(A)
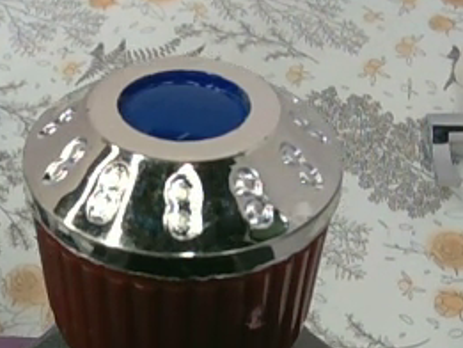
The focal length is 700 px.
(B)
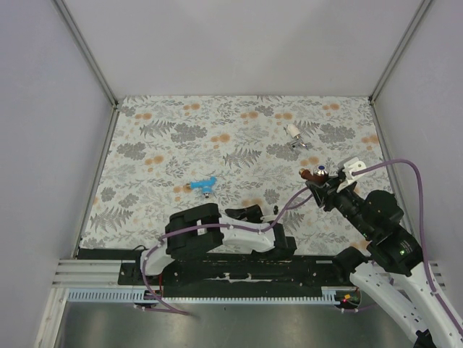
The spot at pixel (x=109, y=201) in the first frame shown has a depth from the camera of 75 millimetres.
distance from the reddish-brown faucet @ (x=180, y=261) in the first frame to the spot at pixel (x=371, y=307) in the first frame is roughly 387 millimetres
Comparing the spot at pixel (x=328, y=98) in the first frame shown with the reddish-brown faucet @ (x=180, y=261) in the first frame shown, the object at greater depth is the spot at pixel (x=328, y=98) in the first frame shown.
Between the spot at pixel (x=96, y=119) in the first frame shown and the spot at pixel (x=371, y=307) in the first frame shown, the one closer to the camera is the spot at pixel (x=96, y=119) in the first frame shown.
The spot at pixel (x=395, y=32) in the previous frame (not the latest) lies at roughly 581 millimetres from the camera.
